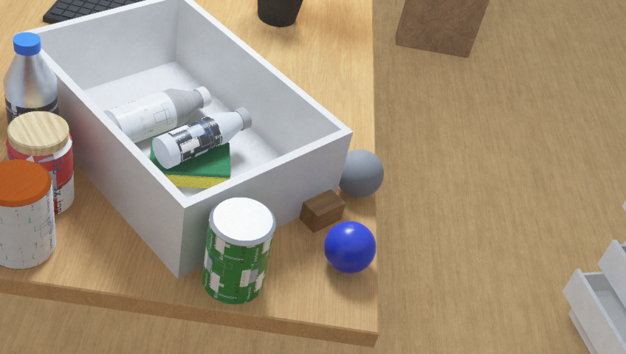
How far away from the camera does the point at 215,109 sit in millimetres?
1160

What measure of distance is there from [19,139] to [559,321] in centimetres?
176.0

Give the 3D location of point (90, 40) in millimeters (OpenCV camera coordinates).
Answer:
(-314, -193, 1091)

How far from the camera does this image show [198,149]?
1005 millimetres

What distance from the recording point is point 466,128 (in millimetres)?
2834

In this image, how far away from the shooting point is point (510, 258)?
2.37 metres

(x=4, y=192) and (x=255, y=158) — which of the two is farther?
(x=255, y=158)

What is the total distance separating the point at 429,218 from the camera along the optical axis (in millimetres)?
2441

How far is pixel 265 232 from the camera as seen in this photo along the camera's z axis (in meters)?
0.84

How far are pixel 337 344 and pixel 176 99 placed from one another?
1.12 metres

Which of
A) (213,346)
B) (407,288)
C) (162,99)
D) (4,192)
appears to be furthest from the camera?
(407,288)

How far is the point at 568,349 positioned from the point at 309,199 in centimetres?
141.7

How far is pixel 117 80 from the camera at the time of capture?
117.1 cm

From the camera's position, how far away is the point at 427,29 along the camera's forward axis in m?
3.12

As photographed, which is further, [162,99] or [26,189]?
[162,99]

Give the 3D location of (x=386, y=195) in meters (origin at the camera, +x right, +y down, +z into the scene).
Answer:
(0.236, 0.061, 2.486)

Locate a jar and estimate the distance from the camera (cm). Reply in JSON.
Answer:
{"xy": [46, 150], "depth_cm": 87.8}

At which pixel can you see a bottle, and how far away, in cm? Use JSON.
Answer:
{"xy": [199, 136], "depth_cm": 100.3}

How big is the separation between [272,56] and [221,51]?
0.18 m
